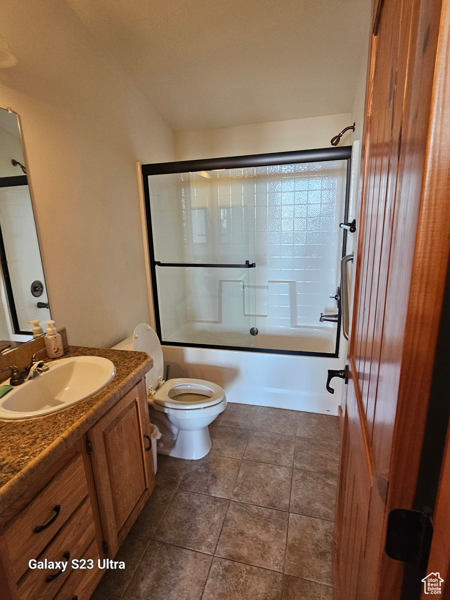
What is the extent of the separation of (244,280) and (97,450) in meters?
1.89

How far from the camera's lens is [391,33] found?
58cm

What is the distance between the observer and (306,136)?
2654mm

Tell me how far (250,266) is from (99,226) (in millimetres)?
1280

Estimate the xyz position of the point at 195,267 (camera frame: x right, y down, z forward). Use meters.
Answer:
(-0.27, -0.30, 2.71)

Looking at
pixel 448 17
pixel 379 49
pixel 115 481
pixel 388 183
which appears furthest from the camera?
pixel 115 481

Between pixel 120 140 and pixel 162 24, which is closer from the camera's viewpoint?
pixel 162 24

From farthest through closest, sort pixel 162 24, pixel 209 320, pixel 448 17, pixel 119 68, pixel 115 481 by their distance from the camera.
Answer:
pixel 209 320
pixel 119 68
pixel 162 24
pixel 115 481
pixel 448 17

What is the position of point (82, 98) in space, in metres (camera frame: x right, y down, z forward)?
(-0.83, -1.17, 1.70)

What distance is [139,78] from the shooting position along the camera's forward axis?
211 cm

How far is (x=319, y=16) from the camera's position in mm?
1589

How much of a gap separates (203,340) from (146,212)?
1200 mm

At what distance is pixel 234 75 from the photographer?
6.81ft

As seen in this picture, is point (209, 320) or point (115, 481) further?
point (209, 320)

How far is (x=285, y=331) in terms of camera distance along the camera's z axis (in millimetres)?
3053

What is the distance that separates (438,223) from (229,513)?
1.77 m

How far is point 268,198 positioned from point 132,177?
52.4 inches

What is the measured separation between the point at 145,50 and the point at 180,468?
2675mm

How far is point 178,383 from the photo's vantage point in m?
2.06

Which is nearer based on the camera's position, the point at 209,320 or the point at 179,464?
the point at 179,464

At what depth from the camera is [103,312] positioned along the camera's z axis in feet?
6.30

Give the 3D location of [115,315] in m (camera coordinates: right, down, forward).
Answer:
(-0.77, 0.11, 2.05)

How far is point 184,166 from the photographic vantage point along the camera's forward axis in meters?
2.27
